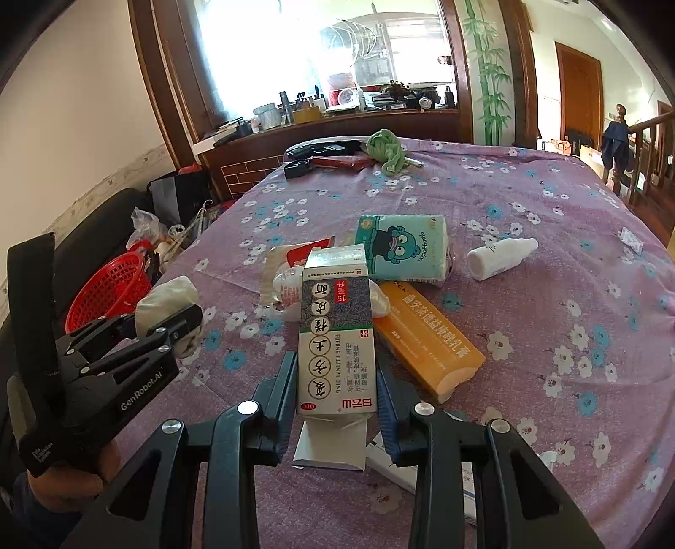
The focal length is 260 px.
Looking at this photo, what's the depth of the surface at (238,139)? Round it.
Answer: That's 0.94 m.
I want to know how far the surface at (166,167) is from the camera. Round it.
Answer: 1.31 m or so.
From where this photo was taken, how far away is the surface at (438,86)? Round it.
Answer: 0.65 m, roughly.
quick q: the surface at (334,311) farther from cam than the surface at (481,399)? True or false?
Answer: False.
